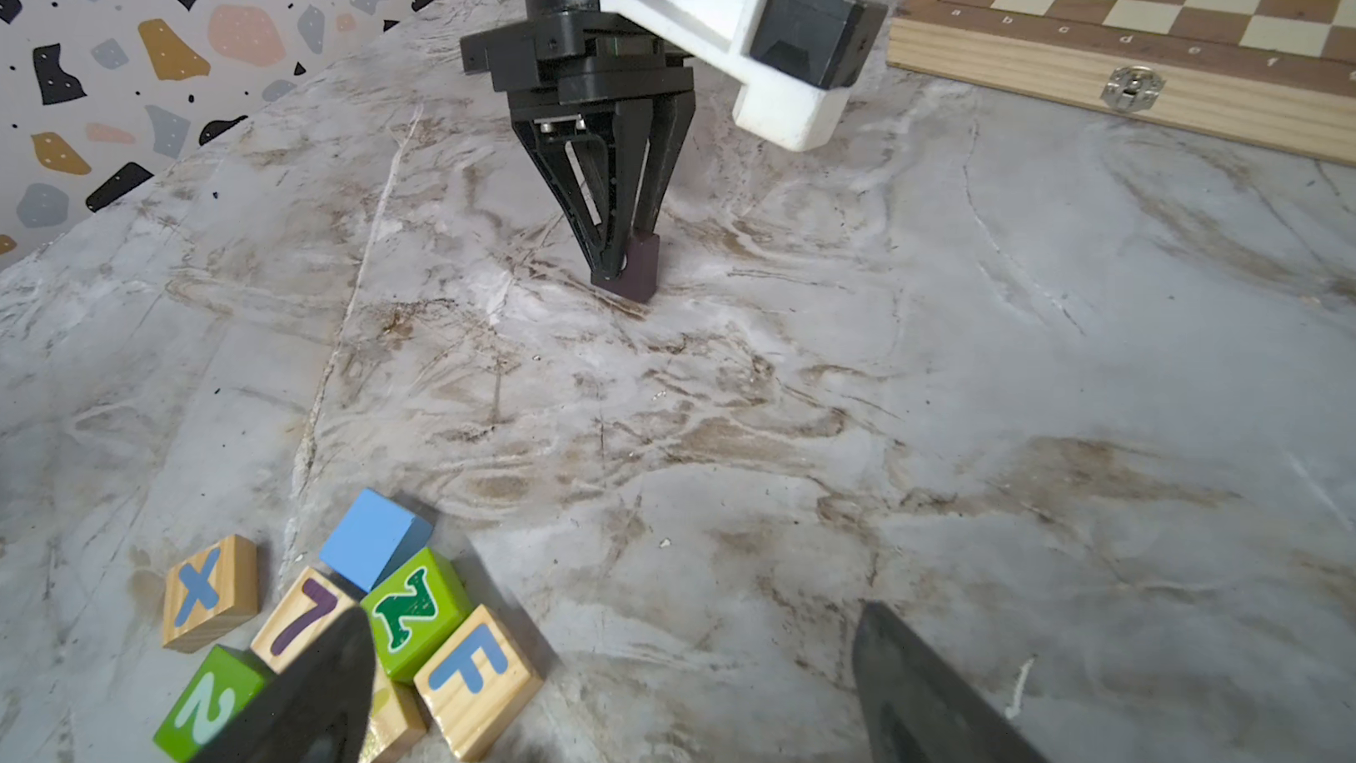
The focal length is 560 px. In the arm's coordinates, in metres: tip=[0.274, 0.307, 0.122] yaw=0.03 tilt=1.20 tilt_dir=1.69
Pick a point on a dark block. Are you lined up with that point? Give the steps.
Dark block: at (638, 266)
Spot straight below the gripper: (689, 730)
Error right in the picture ≈ -0.008 m
Error up in the picture ≈ 0.166 m
Picture right, in the arm's axes = (cos(yaw), sin(yaw)) = (cos(0.03), sin(0.03)) = (1.000, 0.030)
Picture up, in the arm's axes = (-sin(yaw), cos(yaw)) = (-0.030, 1.000)
Move = error right * picture right + error up * picture up = -0.008 * (1.000, 0.030) + 0.166 * (-0.030, 1.000) = (-0.013, 0.166) m
Target = tip + move = (0.274, 0.307) + (-0.013, 0.166) = (0.261, 0.473) m
Distance to move = sqrt((-0.013)^2 + 0.166^2) = 0.167 m
Lined up (within 0.02 m)? 0.167 >= 0.02, so no
